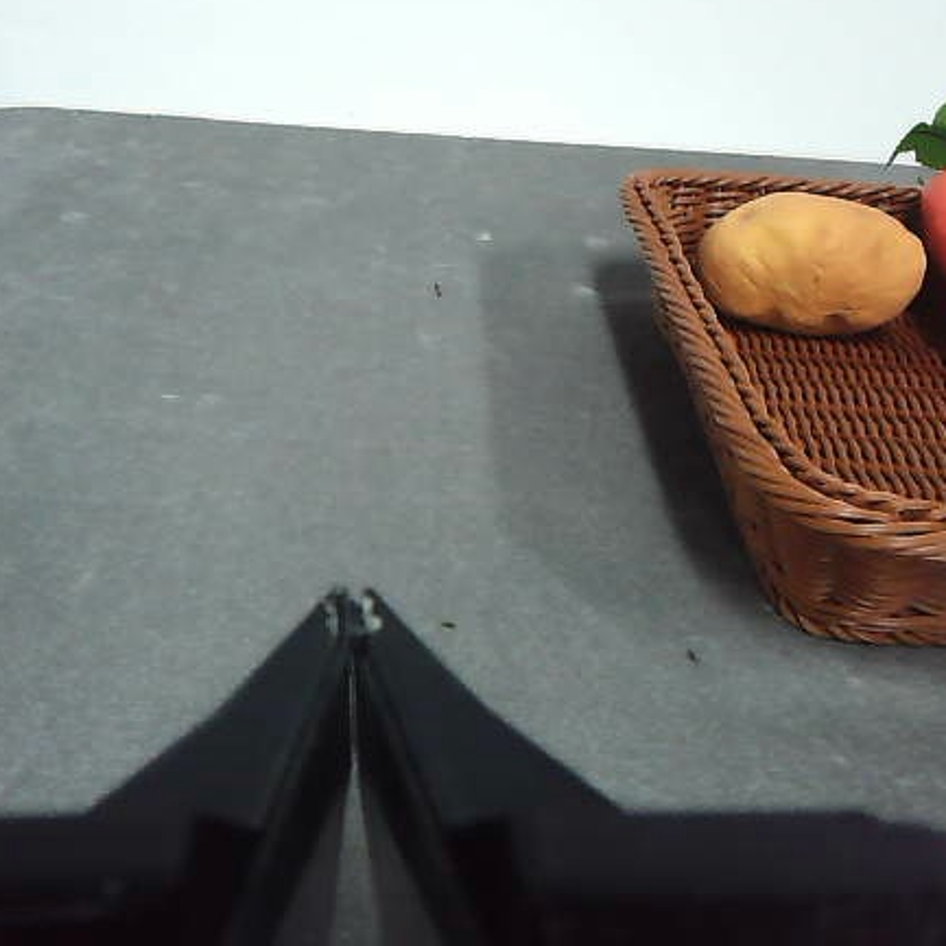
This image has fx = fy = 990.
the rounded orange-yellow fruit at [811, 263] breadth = 0.06 m
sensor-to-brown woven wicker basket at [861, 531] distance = 0.25 m
